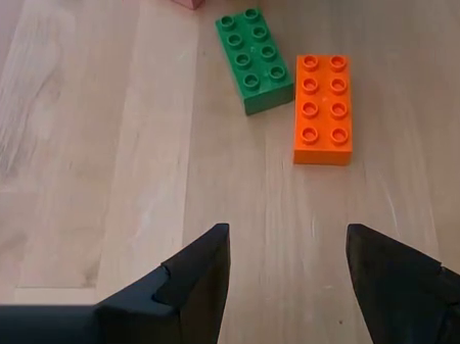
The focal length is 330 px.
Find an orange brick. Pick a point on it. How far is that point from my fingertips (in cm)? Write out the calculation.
Where the fingertips would meet: pixel (287, 244), depth ~ 11.0 cm
Orange brick: pixel (324, 107), depth ~ 18.7 cm
Forward = object depth - fingertip depth = 18.7 - 11.0 = 7.7 cm
Right of the fingertips ~ 2.8 cm
Down from the fingertips ~ -6.4 cm
Straight-line distance = sqrt(forward**2 + right**2 + down**2) = sqrt(7.7**2 + 2.8**2 + (-6.4)**2) = 10.4 cm
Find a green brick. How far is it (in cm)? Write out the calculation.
Location: (255, 59)
Edges: (231, 68), (279, 50)
Apparent span = sqrt((279 - 231)**2 + (68 - 50)**2) = 51 px
Physical span ~ 3.0 cm
Depth = focal length * physical span / apparent span = 330 * 3.0 / 51 = 19.4 cm
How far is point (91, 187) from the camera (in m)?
0.200
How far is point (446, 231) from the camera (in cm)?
17.9
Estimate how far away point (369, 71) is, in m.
0.215
